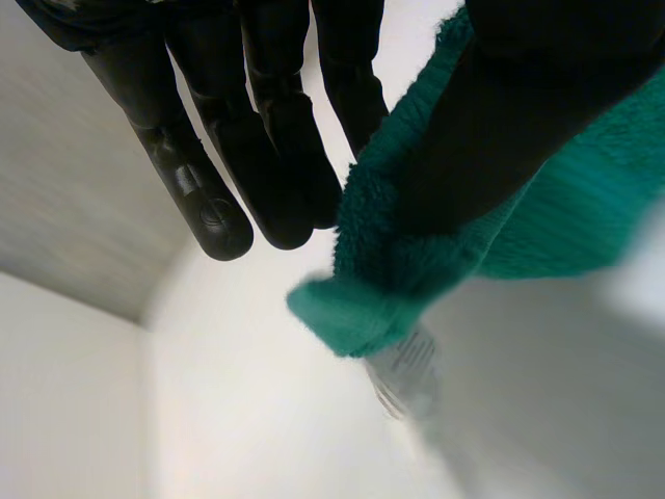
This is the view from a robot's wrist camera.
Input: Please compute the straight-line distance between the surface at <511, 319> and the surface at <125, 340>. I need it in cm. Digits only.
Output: 56.4
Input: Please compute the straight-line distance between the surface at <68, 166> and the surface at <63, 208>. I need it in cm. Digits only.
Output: 5.9
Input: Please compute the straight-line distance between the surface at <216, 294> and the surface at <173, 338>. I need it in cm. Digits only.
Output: 10.3
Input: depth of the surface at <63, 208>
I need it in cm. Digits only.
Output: 56.8
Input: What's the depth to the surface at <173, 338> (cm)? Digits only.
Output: 52.8
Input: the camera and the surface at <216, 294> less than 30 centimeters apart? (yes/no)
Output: No.
